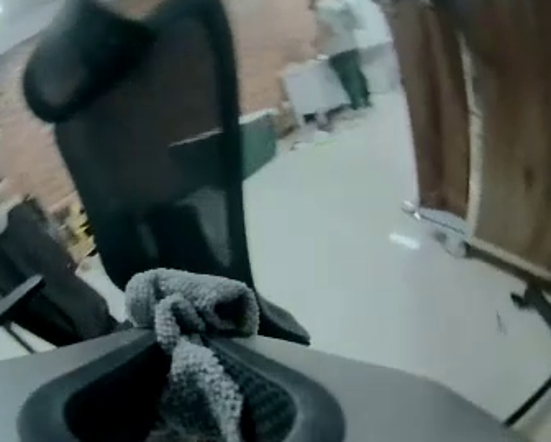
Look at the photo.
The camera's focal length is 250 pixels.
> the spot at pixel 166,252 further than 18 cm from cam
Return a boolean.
true
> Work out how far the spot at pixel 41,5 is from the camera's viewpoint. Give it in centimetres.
126.7 cm
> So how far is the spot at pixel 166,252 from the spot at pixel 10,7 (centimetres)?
347.8 cm
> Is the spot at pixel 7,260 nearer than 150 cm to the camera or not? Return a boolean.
true
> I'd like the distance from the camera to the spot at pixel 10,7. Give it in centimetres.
106.9 cm
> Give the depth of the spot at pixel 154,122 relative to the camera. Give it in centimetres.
29.6 cm
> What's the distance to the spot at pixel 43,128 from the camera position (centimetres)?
163.2 cm
